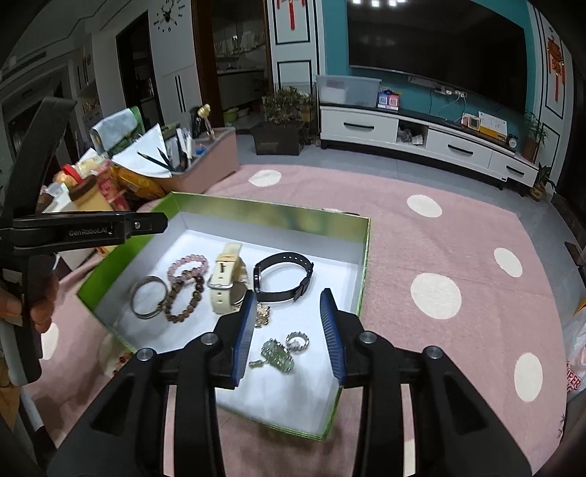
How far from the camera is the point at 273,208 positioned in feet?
0.859

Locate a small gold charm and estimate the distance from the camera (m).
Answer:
(263, 316), 0.221 m

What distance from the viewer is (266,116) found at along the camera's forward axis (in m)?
1.778

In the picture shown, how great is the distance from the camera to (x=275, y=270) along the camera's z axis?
0.277 m

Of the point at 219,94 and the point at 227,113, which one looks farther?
the point at 227,113

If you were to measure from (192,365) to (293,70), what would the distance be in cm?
219.7

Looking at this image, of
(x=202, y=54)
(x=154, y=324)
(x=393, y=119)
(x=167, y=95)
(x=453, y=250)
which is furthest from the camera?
(x=167, y=95)

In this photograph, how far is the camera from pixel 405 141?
1.486 metres

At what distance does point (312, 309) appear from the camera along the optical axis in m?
0.233

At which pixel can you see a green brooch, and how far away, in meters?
[277,358], 0.184 meters

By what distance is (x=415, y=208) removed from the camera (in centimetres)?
36.0

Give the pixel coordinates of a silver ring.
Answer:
[297,340]

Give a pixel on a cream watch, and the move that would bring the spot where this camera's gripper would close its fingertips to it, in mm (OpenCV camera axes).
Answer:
(225, 279), offset (-60, 1, 70)

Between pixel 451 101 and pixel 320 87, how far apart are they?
3.748 feet

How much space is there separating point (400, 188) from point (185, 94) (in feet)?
9.133

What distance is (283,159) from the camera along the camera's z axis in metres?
1.670

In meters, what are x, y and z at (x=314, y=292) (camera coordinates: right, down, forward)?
(0.028, 0.061, 0.250)

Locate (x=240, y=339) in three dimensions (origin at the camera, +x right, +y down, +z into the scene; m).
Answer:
(-0.019, 0.040, 0.081)

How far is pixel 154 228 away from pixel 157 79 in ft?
10.565

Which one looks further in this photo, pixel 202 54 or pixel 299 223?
pixel 202 54

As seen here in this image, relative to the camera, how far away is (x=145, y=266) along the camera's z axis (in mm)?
270
